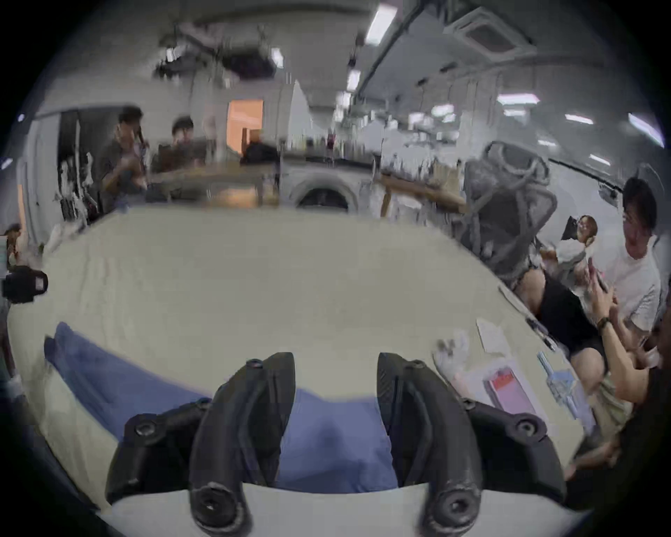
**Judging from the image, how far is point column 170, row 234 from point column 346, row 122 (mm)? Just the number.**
7861

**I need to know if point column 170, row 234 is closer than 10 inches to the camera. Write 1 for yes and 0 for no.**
0

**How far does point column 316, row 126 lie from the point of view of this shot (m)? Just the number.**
6.179

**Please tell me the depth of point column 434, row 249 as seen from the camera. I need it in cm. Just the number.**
72.4

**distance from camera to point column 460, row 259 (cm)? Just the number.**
68.7

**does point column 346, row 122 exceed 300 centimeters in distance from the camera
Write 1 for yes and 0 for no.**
1

